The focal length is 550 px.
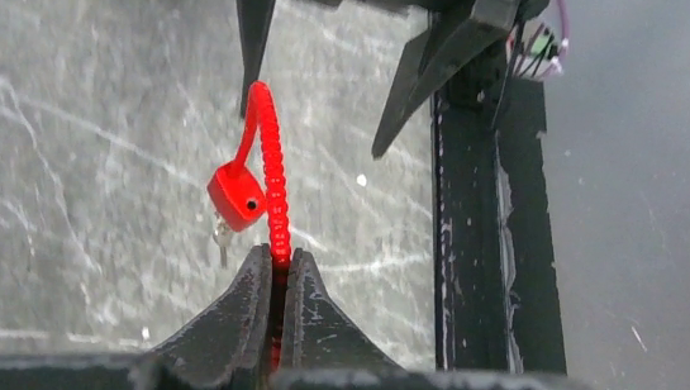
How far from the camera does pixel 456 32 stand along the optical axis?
26.8cm

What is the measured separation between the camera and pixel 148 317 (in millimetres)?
456

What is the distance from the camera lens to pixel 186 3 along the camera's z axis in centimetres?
57.7

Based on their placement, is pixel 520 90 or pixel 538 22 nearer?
pixel 520 90

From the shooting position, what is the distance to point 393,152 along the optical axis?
22.19 inches

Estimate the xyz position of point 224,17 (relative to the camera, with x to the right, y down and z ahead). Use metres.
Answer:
(-0.130, -0.191, 0.580)

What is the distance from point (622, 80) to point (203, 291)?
537 millimetres

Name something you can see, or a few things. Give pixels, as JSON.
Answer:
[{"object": "red cable", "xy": [271, 158]}]

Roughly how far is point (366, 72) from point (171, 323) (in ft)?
1.066

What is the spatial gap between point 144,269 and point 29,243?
0.101m

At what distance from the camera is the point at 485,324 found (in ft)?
1.697

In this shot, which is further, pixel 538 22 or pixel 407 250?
pixel 538 22

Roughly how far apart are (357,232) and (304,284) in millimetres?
414

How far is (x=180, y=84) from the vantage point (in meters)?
0.540

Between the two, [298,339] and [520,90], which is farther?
[520,90]

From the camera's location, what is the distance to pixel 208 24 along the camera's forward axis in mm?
573

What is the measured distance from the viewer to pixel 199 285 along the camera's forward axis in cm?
47.5

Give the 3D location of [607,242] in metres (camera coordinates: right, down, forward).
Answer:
(0.268, 0.049, 0.577)
